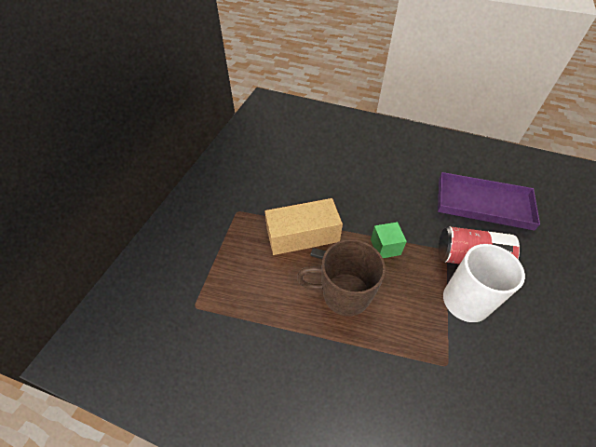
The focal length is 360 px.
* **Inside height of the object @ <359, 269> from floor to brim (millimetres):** 95 mm
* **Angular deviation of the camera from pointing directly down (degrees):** 38 deg
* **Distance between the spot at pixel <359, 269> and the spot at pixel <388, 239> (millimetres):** 78 mm
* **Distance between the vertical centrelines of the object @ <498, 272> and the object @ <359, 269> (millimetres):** 209 mm
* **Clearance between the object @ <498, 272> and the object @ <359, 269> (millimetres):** 118 mm
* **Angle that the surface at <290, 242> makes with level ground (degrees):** 90 deg
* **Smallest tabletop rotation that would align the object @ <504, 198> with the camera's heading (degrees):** 75 deg
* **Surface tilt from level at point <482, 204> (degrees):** 0 deg
